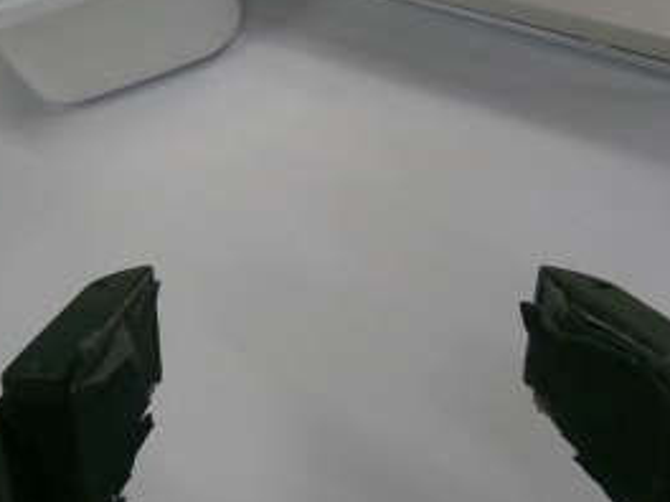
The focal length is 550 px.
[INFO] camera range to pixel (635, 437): 7.4cm
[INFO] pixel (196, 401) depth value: 18.8cm
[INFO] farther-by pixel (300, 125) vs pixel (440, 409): 7.4cm
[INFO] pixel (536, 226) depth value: 20.4cm
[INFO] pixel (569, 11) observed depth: 23.6cm
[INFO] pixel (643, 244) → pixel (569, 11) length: 10.5cm
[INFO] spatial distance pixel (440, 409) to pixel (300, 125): 13.8cm
